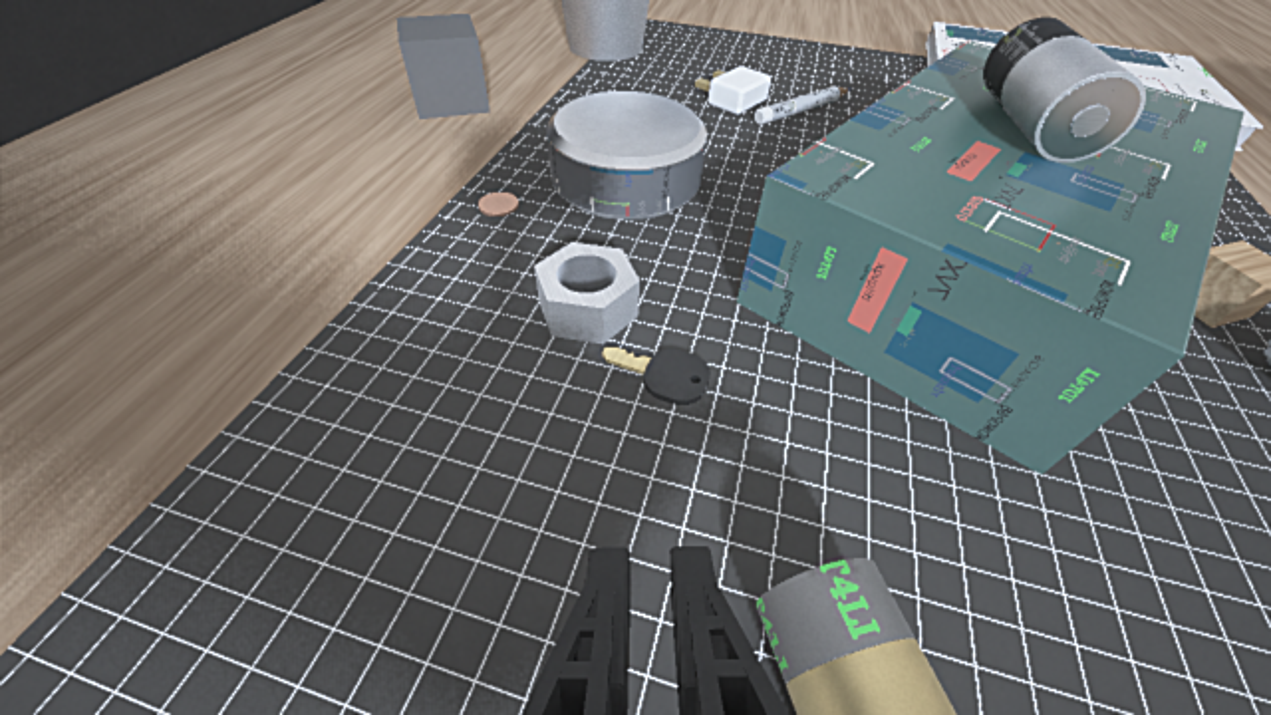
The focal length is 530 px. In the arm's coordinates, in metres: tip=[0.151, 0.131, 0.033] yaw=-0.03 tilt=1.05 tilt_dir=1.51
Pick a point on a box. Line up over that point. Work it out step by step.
Box: pixel (995, 255)
Where the gripper would land if lowered straight down: (640, 632)
Gap right in the image: about 0.108 m
Gap up in the image: about 0.091 m
Image right, in the arm's axes = (cos(yaw), sin(yaw)) = (cos(-0.03), sin(-0.03)) = (1.000, -0.030)
Image up, in the arm's axes = (-sin(yaw), cos(yaw)) = (0.030, 1.000)
Move = gap right * image right + gap up * image up = 0.108 * (1.000, -0.030) + 0.091 * (0.030, 1.000) = (0.111, 0.088) m
New position = tip + move = (0.151, 0.131) + (0.111, 0.088) = (0.262, 0.219) m
Distance to move = sqrt(0.111^2 + 0.088^2) = 0.142 m
Lined up before moving (within 0.02 m)? 0.142 >= 0.02, so no
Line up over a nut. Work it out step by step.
Nut: pixel (586, 277)
Where the gripper would land if lowered straight down: (640, 632)
Gap right in the image: about -0.022 m
Gap up in the image: about 0.142 m
Image right, in the arm's axes = (cos(yaw), sin(yaw)) = (cos(-0.03), sin(-0.03)) = (1.000, -0.030)
Image up, in the arm's axes = (-sin(yaw), cos(yaw)) = (0.030, 1.000)
Move = gap right * image right + gap up * image up = -0.022 * (1.000, -0.030) + 0.142 * (0.030, 1.000) = (-0.018, 0.143) m
New position = tip + move = (0.151, 0.131) + (-0.018, 0.143) = (0.133, 0.274) m
Distance to move = sqrt((-0.018)^2 + 0.143^2) = 0.144 m
Lined up before moving (within 0.02 m)? 0.144 >= 0.02, so no
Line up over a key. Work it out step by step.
Key: pixel (666, 374)
Where the gripper would land if lowered straight down: (640, 632)
Gap right in the image: about 0.011 m
Gap up in the image: about 0.091 m
Image right, in the arm's axes = (cos(yaw), sin(yaw)) = (cos(-0.03), sin(-0.03)) = (1.000, -0.030)
Image up, in the arm's axes = (-sin(yaw), cos(yaw)) = (0.030, 1.000)
Move = gap right * image right + gap up * image up = 0.011 * (1.000, -0.030) + 0.091 * (0.030, 1.000) = (0.014, 0.091) m
New position = tip + move = (0.151, 0.131) + (0.014, 0.091) = (0.165, 0.222) m
Distance to move = sqrt(0.014^2 + 0.091^2) = 0.092 m
Lined up before moving (within 0.02 m)? 0.092 >= 0.02, so no
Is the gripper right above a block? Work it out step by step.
Block: pixel (443, 64)
Where the gripper would land if lowered straight down: (640, 632)
Gap right in the image: about -0.122 m
Gap up in the image: about 0.317 m
Image right, in the arm's axes = (cos(yaw), sin(yaw)) = (cos(-0.03), sin(-0.03)) = (1.000, -0.030)
Image up, in the arm's axes = (-sin(yaw), cos(yaw)) = (0.030, 1.000)
Move = gap right * image right + gap up * image up = -0.122 * (1.000, -0.030) + 0.317 * (0.030, 1.000) = (-0.112, 0.321) m
New position = tip + move = (0.151, 0.131) + (-0.112, 0.321) = (0.039, 0.452) m
Distance to move = sqrt((-0.112)^2 + 0.321^2) = 0.340 m
Lined up (within 0.02 m)? 0.340 >= 0.02, so no
